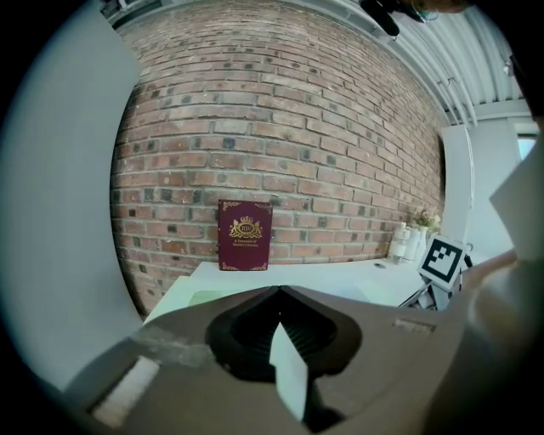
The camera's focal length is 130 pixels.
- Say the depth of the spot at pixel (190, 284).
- 21.7 cm
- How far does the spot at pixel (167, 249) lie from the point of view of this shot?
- 37.6 cm
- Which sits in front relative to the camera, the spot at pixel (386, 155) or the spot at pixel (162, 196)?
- the spot at pixel (162, 196)
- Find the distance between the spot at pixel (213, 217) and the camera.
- 39.1 cm
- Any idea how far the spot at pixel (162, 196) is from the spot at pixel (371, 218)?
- 83.7 cm
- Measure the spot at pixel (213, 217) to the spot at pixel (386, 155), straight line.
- 80.0 cm
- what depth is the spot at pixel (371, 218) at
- 50.3 cm
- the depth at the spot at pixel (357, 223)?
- 49.1 cm
